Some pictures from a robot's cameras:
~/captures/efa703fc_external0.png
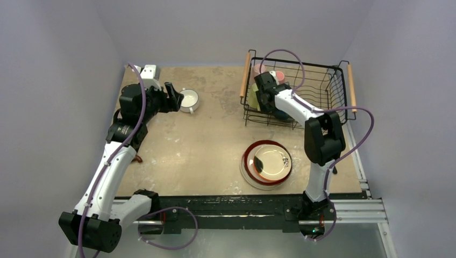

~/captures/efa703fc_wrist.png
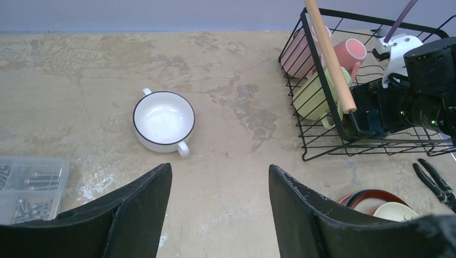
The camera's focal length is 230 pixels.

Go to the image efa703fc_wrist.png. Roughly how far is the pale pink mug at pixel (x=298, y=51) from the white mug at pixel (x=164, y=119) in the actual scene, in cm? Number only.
33.0
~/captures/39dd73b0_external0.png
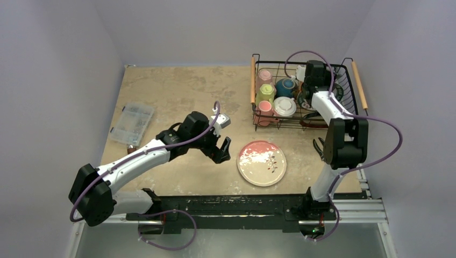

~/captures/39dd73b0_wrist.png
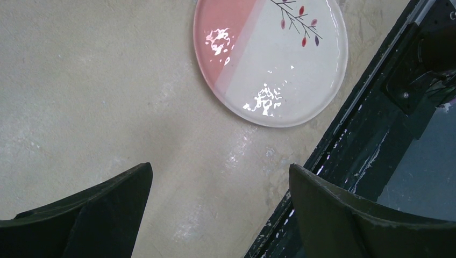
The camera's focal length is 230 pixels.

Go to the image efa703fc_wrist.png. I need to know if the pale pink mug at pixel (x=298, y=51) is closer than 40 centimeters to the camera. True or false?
false
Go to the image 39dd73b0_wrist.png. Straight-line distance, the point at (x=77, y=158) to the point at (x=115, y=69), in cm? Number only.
9.9
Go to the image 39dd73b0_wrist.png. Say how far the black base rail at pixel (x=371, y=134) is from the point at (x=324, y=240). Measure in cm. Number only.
30.5
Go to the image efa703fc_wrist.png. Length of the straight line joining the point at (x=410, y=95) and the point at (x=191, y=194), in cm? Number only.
38.2
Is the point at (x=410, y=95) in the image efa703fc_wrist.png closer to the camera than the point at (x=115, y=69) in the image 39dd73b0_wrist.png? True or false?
false
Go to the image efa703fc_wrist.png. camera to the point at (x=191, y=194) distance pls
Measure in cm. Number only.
42.1
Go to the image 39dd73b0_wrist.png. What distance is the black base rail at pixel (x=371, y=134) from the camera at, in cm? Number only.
34.2
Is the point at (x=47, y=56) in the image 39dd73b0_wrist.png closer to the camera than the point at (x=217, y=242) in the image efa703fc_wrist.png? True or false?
true
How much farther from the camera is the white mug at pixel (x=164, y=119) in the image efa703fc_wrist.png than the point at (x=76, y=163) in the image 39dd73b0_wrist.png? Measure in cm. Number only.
21.6
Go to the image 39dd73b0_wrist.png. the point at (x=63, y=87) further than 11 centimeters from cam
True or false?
true
